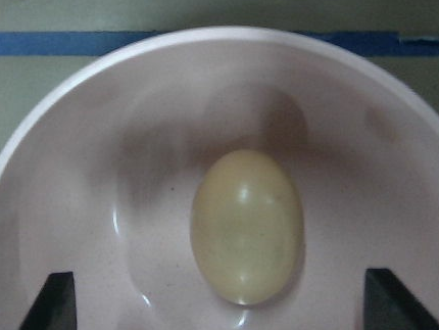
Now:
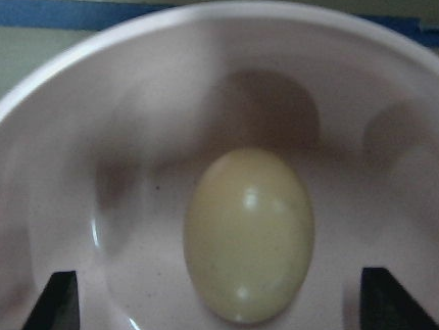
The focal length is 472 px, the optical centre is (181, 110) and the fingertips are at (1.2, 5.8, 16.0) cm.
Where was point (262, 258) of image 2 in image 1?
[255, 244]
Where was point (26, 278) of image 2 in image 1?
[59, 263]
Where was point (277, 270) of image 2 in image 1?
[267, 255]
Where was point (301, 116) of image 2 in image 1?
[291, 122]
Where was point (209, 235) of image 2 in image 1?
[210, 226]
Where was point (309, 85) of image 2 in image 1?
[293, 94]
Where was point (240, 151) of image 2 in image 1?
[237, 153]
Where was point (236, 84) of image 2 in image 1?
[233, 96]
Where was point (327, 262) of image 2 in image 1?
[321, 249]
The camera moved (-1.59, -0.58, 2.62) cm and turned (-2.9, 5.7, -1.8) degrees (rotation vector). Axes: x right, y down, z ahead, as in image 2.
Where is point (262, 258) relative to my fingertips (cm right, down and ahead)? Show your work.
In image 1: (255, 244)
Lens distortion: small
Without the rotation = (255, 244) rotated by (2.9, -5.7, 1.8) degrees = (203, 219)
Parallax in x = 203 − 262 = -59 px
Pixels from centre = 203 − 181 = 22 px
Depth = (focal length × move right − pixels from centre × move ahead) / parallax = (472 × (-1.59) − 22 × 2.62) / (-59) = (-750.48 − 57.64) / (-59) = -808.12 / (-59) = 13.7 cm
Right of the camera = (x − centre x) × depth / focal length = (262 − 181) × 13.7 / 472 = 2.4 cm
Down from the camera = (y − centre y) × depth / focal length = (258 − 110) × 13.7 / 472 = 4.3 cm
Offset = (right, down, depth) − fingertips = (2.4, 4.3, 13.7) − (1.2, 5.8, 16.0) = (1.2, -1.5, -2.3) cm
Between the fingers? maybe
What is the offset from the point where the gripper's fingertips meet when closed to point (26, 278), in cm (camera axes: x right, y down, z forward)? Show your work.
In image 1: (59, 263)
Lens distortion: small
Without the rotation = (59, 263) rotated by (2.9, -5.7, 1.8) degrees = (5, 237)
Parallax in y = 237 − 278 = -41 px
Pixels from centre = 237 − 110 = 127 px
Depth = (focal length × move down − pixels from centre × move ahead) / parallax = (472 × (-0.58) − 127 × 2.62) / (-41) = (-273.76 − 332.74) / (-41) = -606.5 / (-41) = 14.8 cm
Right of the camera = (x − centre x) × depth / focal length = (26 − 181) × 14.8 / 472 = -4.9 cm
Down from the camera = (y − centre y) × depth / focal length = (278 − 110) × 14.8 / 472 = 5.3 cm
Offset = (right, down, depth) − fingertips = (-4.9, 5.3, 14.8) − (1.2, 5.8, 16.0) = (-6.1, -0.5, -1.2) cm
Between the fingers? no
